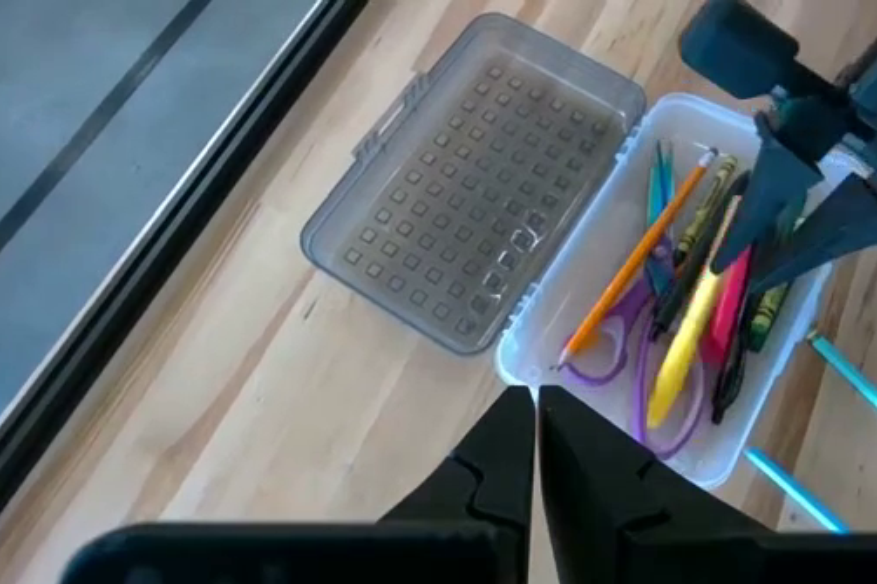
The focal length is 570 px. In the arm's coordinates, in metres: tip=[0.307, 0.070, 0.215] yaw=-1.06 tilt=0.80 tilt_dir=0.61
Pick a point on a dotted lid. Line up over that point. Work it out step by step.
Dotted lid: at (471, 180)
Spot straight below the gripper: (553, 528)
Error right in the image ≈ -0.044 m
Error up in the image ≈ 0.228 m
Image right, in the arm's axes = (cos(yaw), sin(yaw)) = (cos(-1.06), sin(-1.06)) = (0.489, -0.872)
Image up, in the arm's axes = (-sin(yaw), cos(yaw)) = (0.872, 0.489)
Move = error right × image right + error up × image up = -0.044 × (0.489, -0.872) + 0.228 × (0.872, 0.489) = (0.177, 0.150) m
Target = tip + move = (0.307, 0.070) + (0.177, 0.150) = (0.484, 0.220) m
Length of the move = √(0.177² + 0.150²) = 0.232 m
Lined up before moving (within 0.02 m)? 0.232 ≥ 0.02, so no
